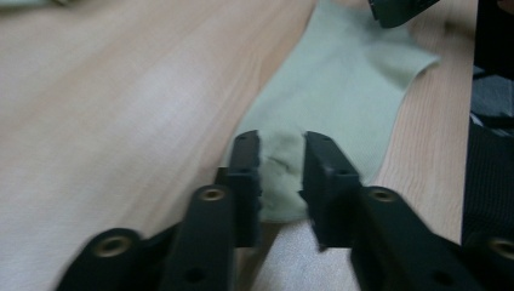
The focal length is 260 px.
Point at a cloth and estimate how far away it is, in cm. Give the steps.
Location: (332, 93)
Edges: (269, 82), (383, 155)
Apparent size = √((383 − 269)² + (155 − 82)²) = 135 px
Actual size ≈ 7.6 cm
Depth = focal length × actual size / apparent size = 260 × 7.6 / 135 = 14.6 cm
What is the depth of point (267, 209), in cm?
11.3
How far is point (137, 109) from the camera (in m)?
0.126
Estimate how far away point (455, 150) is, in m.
0.158
